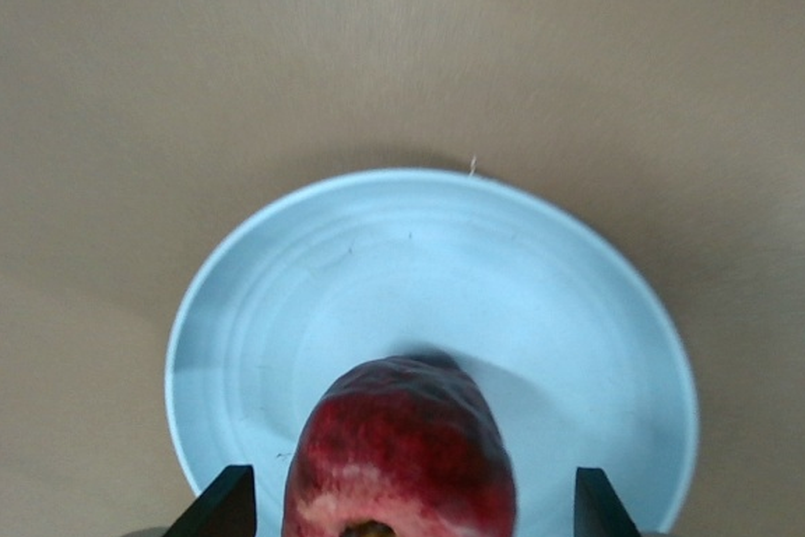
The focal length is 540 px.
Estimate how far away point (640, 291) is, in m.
0.177
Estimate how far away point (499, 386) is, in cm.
21.2
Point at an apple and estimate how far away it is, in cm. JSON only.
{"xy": [399, 508], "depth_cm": 13.9}
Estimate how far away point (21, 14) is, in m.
0.193
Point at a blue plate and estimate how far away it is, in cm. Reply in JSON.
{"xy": [368, 266], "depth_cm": 20.0}
